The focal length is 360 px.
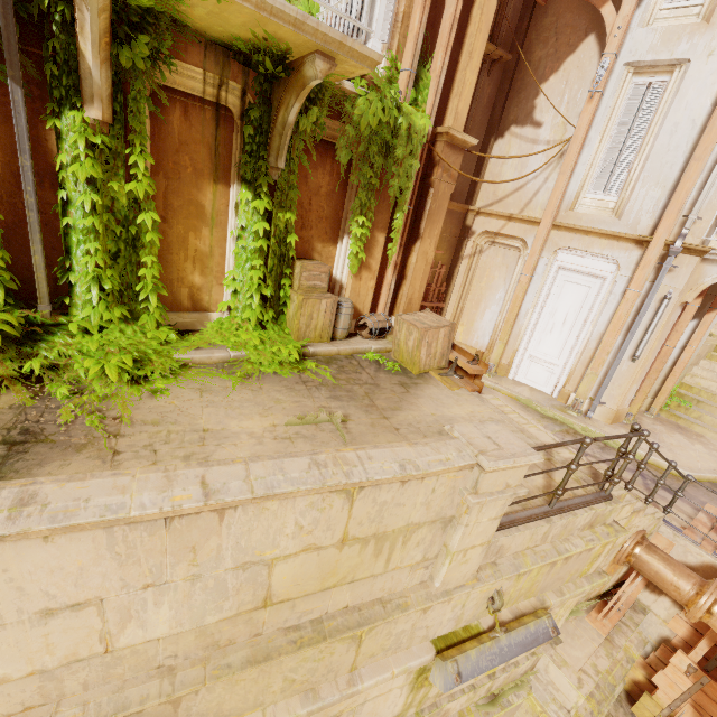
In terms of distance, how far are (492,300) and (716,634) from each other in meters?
8.50

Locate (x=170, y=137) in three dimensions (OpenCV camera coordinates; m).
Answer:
(-2.77, -3.27, 5.30)

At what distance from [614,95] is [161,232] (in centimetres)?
1061

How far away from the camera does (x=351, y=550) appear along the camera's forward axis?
2.71 m

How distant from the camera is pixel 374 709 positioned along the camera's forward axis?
394cm

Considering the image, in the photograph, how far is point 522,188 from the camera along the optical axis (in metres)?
10.1

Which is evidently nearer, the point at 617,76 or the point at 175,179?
the point at 175,179

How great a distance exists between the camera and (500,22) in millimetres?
9289

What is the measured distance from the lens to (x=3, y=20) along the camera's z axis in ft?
12.4

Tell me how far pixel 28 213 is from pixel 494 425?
6031 millimetres

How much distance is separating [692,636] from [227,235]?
409 inches

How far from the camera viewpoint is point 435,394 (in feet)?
21.2

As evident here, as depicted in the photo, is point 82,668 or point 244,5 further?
point 244,5

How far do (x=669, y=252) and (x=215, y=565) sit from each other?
10227mm

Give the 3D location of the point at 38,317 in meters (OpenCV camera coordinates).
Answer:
(-4.45, -0.57, 4.98)

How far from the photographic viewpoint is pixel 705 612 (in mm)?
5098

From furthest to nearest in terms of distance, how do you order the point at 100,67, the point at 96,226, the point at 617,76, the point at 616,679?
the point at 617,76 → the point at 616,679 → the point at 96,226 → the point at 100,67

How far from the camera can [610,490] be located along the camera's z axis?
458 centimetres

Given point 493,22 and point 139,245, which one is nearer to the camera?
point 139,245

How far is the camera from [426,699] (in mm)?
4461

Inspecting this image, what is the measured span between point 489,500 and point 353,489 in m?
1.22

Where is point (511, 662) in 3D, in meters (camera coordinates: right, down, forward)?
(2.24, 4.45, 5.24)

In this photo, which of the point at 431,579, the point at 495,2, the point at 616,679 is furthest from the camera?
the point at 495,2
